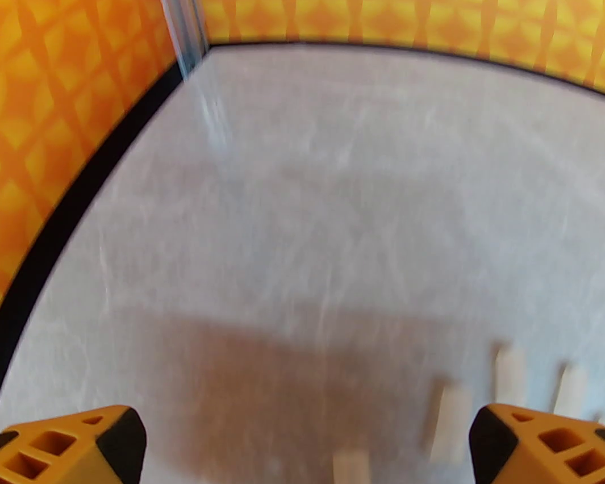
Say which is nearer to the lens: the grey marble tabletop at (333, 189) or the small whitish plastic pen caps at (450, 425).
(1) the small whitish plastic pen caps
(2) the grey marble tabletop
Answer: 1
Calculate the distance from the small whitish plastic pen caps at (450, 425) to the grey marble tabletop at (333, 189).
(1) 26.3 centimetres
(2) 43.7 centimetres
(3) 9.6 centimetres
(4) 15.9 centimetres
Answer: 4
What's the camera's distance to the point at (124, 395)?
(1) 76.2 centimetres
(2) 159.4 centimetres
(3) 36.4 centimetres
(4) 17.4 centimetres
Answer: 4
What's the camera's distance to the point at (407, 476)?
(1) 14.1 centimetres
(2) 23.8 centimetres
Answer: 1
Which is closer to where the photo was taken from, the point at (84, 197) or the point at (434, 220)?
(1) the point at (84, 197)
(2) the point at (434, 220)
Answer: 2
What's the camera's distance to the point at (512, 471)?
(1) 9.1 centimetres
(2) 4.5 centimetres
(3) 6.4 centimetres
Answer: 3
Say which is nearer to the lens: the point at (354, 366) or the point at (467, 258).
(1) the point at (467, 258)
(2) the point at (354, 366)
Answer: 2
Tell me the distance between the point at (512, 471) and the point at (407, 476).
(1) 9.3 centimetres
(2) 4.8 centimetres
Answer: 1
